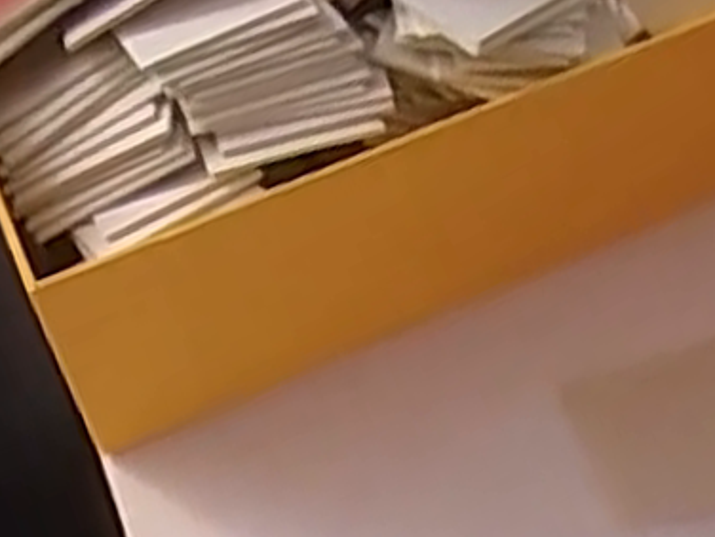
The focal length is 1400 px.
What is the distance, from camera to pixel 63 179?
1.377 feet

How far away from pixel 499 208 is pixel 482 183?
0.063 ft

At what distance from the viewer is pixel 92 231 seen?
41.2 cm

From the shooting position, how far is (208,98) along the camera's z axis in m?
0.413

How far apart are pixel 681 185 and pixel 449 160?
0.408 feet

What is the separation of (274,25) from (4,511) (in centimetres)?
58.1

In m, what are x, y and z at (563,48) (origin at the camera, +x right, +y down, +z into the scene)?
(0.063, -0.067, 0.420)

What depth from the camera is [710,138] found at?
48.2 centimetres

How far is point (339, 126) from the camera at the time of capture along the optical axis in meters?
0.413

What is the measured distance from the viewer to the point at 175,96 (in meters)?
0.413

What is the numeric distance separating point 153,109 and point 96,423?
0.106m

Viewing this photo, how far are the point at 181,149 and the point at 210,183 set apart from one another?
0.047 ft

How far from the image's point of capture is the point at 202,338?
441 millimetres

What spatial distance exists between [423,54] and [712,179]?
148 mm

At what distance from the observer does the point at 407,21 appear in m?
0.422

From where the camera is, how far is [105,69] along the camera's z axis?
1.399 ft

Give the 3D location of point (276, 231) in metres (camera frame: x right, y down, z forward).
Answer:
(-0.023, -0.011, 0.407)

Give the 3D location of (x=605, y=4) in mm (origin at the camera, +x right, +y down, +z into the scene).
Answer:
(80, -85, 444)
